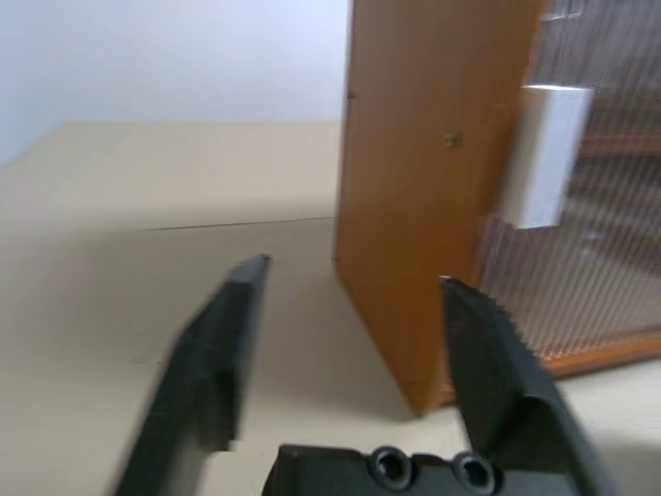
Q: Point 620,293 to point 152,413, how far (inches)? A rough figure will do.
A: Around 9 in, point to point.
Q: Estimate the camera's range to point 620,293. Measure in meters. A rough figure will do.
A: Depth: 0.20 m.
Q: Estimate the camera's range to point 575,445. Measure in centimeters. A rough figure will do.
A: 7 cm, roughly.
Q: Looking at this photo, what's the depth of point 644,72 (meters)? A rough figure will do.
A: I'd say 0.14 m.
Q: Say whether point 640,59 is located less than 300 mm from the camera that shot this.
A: yes
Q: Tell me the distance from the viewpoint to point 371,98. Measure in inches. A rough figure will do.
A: I'd say 9 in.
